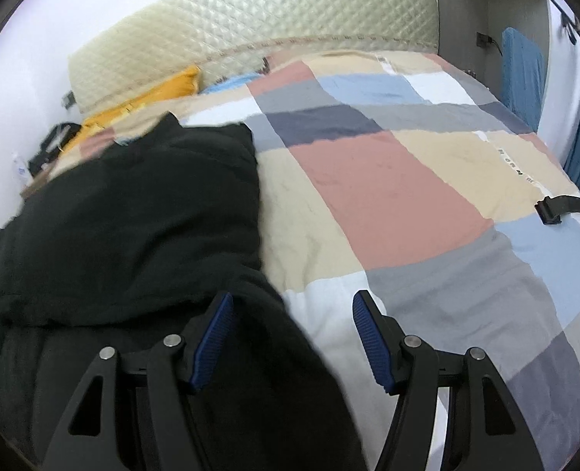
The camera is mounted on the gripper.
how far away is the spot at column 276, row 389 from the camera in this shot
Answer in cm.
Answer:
11.0 centimetres
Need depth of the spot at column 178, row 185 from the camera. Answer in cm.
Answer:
16.3 centimetres
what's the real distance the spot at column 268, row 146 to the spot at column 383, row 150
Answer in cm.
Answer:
18.1 centimetres
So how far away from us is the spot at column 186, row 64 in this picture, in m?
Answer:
0.709 metres
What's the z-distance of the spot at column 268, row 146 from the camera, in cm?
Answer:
36.5 centimetres
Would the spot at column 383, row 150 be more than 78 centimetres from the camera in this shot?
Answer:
no
